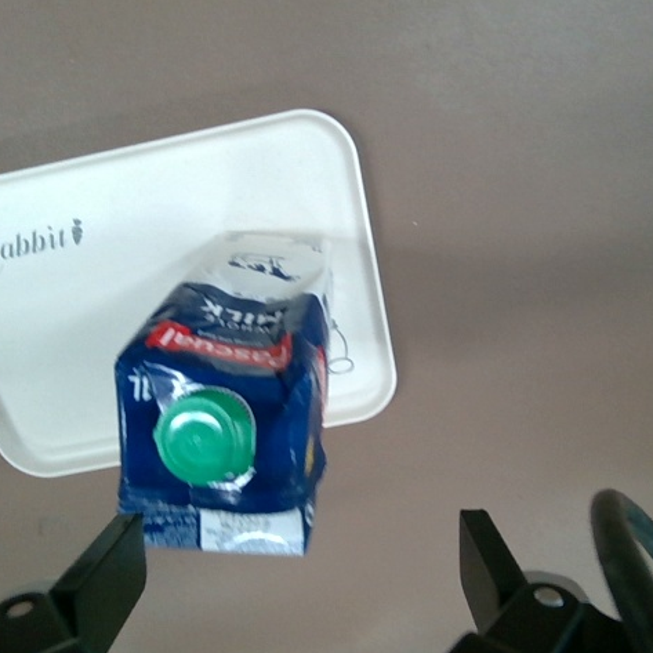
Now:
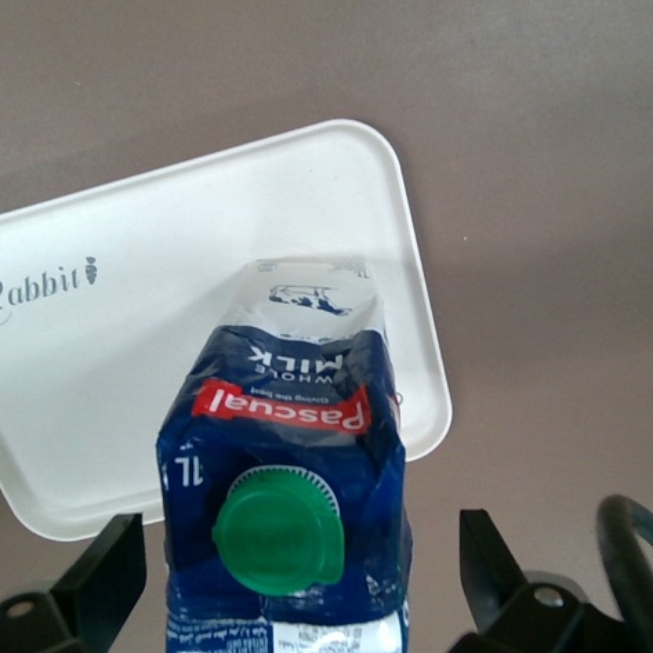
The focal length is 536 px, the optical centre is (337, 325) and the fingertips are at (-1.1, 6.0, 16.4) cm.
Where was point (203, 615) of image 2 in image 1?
[145, 501]
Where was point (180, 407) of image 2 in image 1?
[137, 340]
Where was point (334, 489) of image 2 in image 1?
[252, 406]
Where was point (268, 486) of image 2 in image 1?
[200, 402]
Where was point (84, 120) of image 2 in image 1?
[77, 95]
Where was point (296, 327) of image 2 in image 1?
[247, 288]
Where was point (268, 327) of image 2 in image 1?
[223, 286]
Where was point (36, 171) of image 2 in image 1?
[31, 139]
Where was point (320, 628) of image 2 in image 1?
[236, 517]
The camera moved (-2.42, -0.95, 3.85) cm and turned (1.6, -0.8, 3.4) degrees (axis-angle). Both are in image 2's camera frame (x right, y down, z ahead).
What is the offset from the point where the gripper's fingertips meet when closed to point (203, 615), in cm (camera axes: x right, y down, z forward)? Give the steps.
In image 1: (145, 501)
Lens distortion: small
Without the rotation = (145, 501) rotated by (-1.6, 0.8, -3.4) degrees = (163, 528)
Disparity in y = 528 - 615 = -87 px
Pixels from centre = 528 - 325 = 203 px
Depth = (focal length · move down - pixels from centre · move ahead) / disparity = (536 · (-0.95) - 203 · 3.85) / (-87) = (-509.2 - 781.55) / (-87) = -1290.75 / (-87) = 14.8 cm
Right of the camera = (x - centre x) · depth / focal length = (203 - 337) · 14.8 / 536 = -3.7 cm
Down from the camera = (y - centre y) · depth / focal length = (615 - 325) · 14.8 / 536 = 8.0 cm
Offset = (right, down, depth) - fingertips = (-3.7, 8.0, 14.8) - (-1.1, 6.0, 16.4) = (-2.6, 2.0, -1.6) cm
Would closing now pinch that exact spot? no
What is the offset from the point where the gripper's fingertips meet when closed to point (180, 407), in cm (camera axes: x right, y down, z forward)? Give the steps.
In image 1: (137, 340)
Lens distortion: small
Without the rotation = (137, 340) rotated by (-1.6, 0.8, -3.4) degrees = (147, 366)
Disparity in y = 366 - 407 = -41 px
Pixels from centre = 366 - 325 = 41 px
Depth = (focal length · move down - pixels from centre · move ahead) / disparity = (536 · (-0.95) - 41 · 3.85) / (-41) = (-509.2 - 157.85) / (-41) = -667.05 / (-41) = 16.3 cm
Right of the camera = (x - centre x) · depth / focal length = (180 - 337) · 16.3 / 536 = -4.8 cm
Down from the camera = (y - centre y) · depth / focal length = (407 - 325) · 16.3 / 536 = 2.5 cm
Offset = (right, down, depth) - fingertips = (-4.8, 2.5, 16.3) - (-1.1, 6.0, 16.4) = (-3.7, -3.5, -0.1) cm
Would closing now pinch that exact spot? no
